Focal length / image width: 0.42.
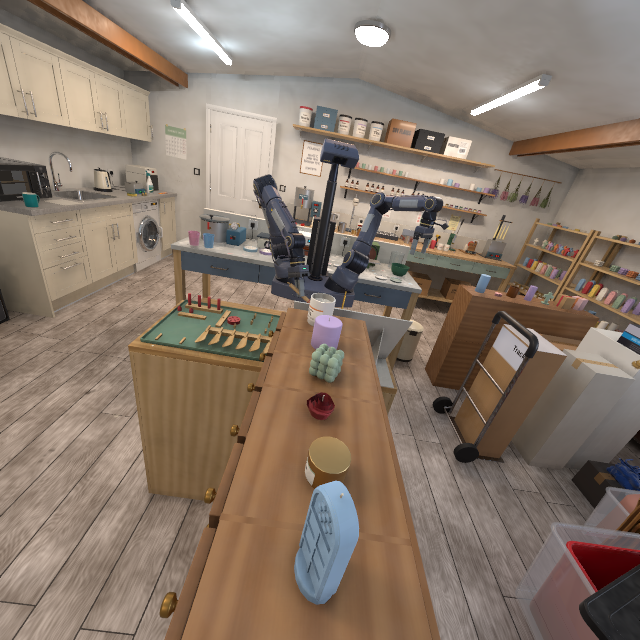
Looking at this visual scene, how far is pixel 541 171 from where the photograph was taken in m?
3.975

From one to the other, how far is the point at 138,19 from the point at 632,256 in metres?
5.169

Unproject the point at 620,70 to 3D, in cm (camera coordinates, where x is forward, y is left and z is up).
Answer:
(183.0, -188.4, 156.5)

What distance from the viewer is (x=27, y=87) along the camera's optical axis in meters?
2.265

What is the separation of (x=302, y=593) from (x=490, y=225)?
5019 mm

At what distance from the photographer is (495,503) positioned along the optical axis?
171.1 centimetres

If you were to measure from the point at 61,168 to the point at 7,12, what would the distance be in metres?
1.142

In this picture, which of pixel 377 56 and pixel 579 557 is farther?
pixel 377 56

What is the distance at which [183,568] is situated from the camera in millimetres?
1198

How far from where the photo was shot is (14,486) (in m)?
1.354

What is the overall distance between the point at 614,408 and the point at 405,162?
138.80 inches

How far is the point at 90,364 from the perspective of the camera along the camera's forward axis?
2.138m

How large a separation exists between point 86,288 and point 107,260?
364 mm

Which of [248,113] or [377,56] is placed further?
[248,113]

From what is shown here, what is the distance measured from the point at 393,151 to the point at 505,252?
7.518ft

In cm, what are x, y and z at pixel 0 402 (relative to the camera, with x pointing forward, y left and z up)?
(173.0, 189.4, -48.9)

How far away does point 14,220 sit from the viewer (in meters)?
2.199

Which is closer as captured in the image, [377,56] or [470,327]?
[470,327]

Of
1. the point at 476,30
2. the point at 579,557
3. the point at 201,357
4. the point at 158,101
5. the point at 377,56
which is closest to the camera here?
the point at 201,357

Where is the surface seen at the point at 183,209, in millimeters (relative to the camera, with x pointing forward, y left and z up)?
(4347, 2033, 1646)

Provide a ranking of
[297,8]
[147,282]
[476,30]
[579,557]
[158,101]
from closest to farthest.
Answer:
[579,557] → [476,30] → [297,8] → [147,282] → [158,101]

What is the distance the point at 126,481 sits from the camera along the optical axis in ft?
4.790

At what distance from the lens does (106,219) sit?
2988 millimetres
